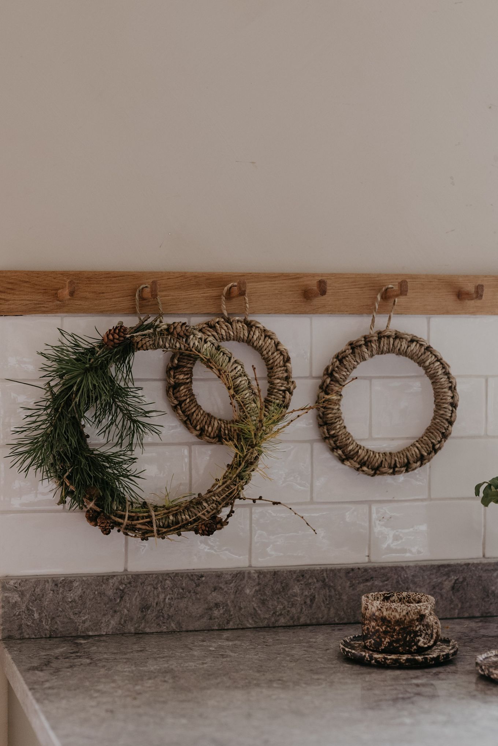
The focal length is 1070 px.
From this photo, how wide is the wreath with pine branches near (127, 424)? (Unit: feet) No need to be exact.
Around 1 foot
Would you say the rope hanging loop near (222, 336) is wider than 0.4 feet?
Yes
How far away from the viewer does the twine hanger near (377, 308) sit? (Unit: feet) No need to be exact.
Around 5 feet
Tell me if the twine hanger near (377, 308) would slide into a 0.06 feet opening without touching the sides.
No
